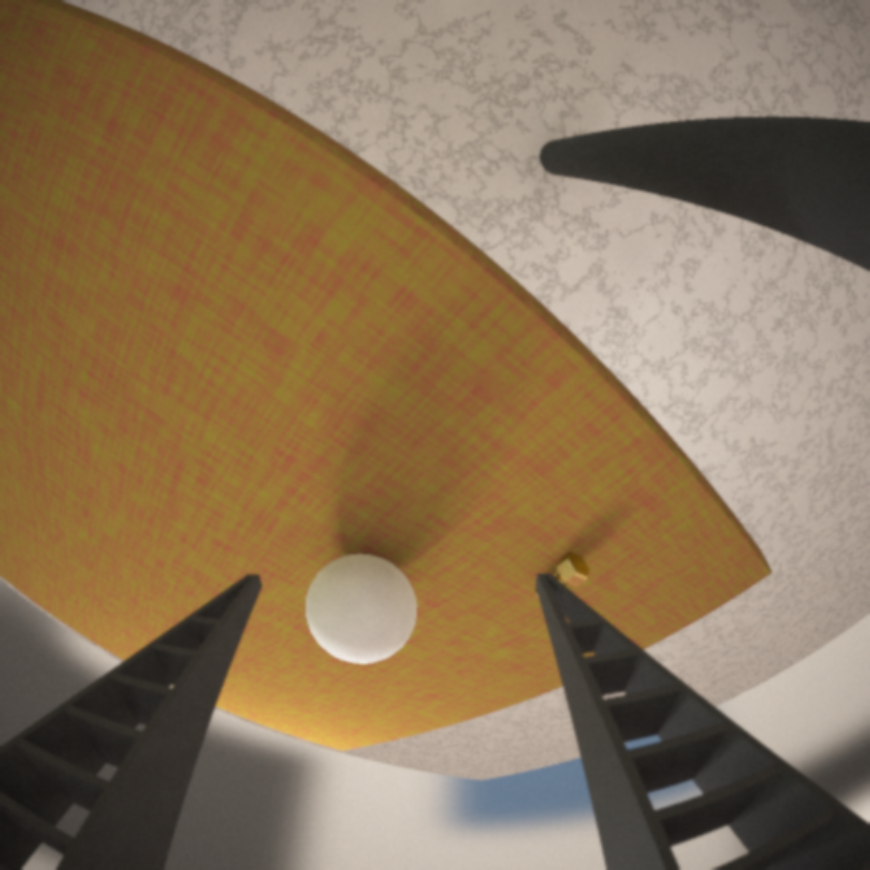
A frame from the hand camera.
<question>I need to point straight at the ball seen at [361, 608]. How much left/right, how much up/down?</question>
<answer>3 cm left, 8 cm down</answer>
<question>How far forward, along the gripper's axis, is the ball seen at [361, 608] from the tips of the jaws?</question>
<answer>9 cm</answer>
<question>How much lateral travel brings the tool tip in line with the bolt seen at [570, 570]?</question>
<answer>9 cm right</answer>
